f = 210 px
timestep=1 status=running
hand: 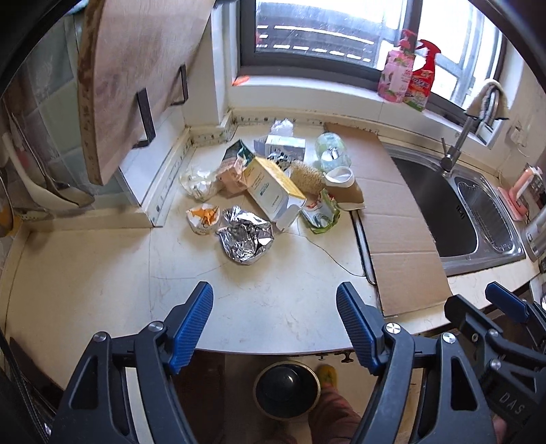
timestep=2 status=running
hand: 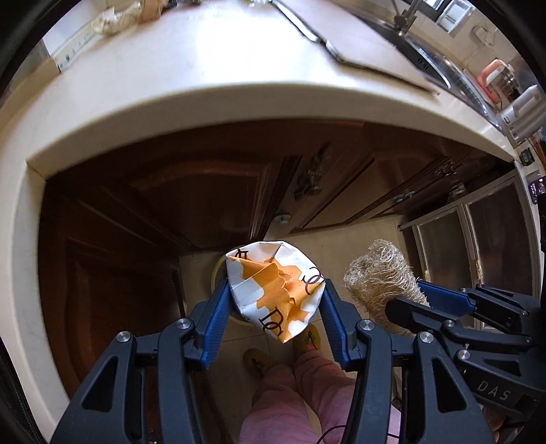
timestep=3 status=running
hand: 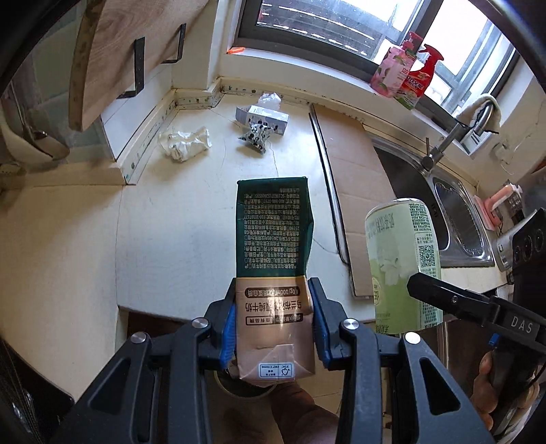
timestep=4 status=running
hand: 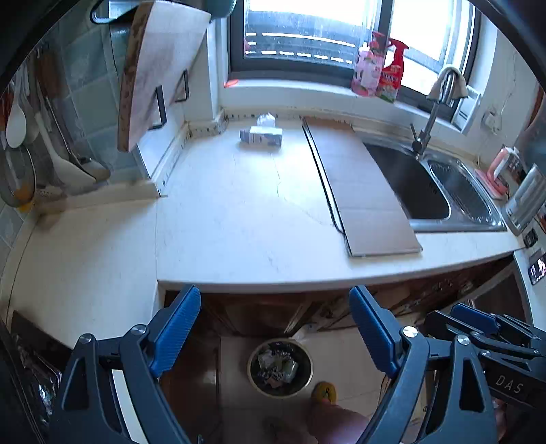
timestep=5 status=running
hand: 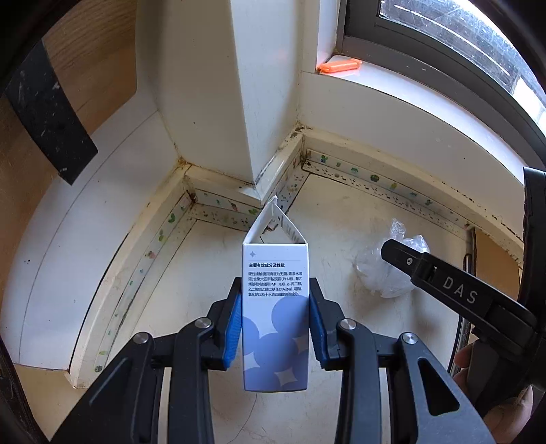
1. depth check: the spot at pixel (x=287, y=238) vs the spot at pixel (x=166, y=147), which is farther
It would be the spot at pixel (x=166, y=147).
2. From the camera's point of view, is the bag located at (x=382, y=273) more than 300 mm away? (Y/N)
N
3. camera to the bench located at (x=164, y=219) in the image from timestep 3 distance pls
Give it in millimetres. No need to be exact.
Approximately 265 mm.
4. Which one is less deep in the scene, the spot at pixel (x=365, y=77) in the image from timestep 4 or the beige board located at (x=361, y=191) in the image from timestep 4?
The closer one is the beige board located at (x=361, y=191) in the image from timestep 4.
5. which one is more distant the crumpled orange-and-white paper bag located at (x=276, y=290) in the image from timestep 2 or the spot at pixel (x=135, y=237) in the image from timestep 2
The spot at pixel (x=135, y=237) in the image from timestep 2 lies farther out.
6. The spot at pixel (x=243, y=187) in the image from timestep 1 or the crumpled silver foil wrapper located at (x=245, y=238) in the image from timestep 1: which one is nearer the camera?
It looks like the crumpled silver foil wrapper located at (x=245, y=238) in the image from timestep 1 is nearer.
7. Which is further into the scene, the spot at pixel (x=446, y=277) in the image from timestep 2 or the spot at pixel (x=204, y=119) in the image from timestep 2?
The spot at pixel (x=446, y=277) in the image from timestep 2 is more distant.
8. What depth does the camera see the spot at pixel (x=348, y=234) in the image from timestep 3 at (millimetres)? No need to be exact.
313 mm, roughly.
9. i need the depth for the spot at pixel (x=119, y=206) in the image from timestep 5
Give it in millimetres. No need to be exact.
Maybe 146 mm.
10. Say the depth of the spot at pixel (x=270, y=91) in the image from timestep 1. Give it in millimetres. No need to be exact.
I'd estimate 470 mm.
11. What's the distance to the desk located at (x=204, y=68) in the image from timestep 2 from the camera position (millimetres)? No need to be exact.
It's roughly 119 mm from the lens.
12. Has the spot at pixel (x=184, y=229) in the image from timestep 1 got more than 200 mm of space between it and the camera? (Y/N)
Y
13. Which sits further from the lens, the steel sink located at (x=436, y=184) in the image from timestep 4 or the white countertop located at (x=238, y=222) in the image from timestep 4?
I'd go with the steel sink.
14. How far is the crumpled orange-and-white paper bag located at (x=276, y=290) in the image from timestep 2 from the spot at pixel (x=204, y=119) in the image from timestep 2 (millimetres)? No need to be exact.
It's about 132 mm.
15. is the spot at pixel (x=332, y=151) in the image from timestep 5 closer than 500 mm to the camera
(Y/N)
Y
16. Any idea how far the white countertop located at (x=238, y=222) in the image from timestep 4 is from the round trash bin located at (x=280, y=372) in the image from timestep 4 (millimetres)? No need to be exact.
I get 746 mm.
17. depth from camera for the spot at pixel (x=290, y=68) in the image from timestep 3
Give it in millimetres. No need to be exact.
432 mm from the camera.
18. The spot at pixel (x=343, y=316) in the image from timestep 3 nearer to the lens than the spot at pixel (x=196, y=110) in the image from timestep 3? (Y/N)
Y
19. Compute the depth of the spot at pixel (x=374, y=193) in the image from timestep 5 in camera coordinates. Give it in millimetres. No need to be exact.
About 227 mm.
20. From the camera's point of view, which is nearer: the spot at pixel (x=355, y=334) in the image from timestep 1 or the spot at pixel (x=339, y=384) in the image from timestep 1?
The spot at pixel (x=355, y=334) in the image from timestep 1 is closer to the camera.
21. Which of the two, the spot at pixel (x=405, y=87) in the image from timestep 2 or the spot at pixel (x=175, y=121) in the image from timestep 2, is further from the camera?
The spot at pixel (x=405, y=87) in the image from timestep 2 is deeper.
